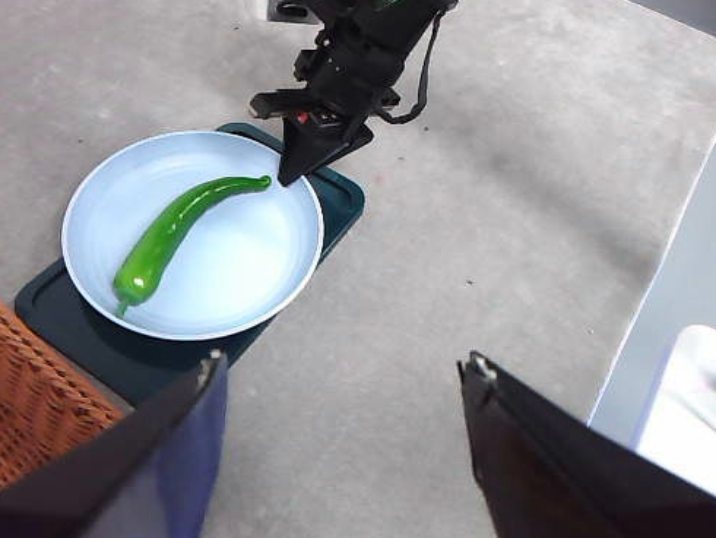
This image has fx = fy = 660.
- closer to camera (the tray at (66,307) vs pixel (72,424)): pixel (72,424)
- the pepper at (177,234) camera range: 0.529 m
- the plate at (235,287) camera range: 0.523 m
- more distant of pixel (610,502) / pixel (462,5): pixel (462,5)
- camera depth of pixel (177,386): 0.115 m
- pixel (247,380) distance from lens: 0.483 m
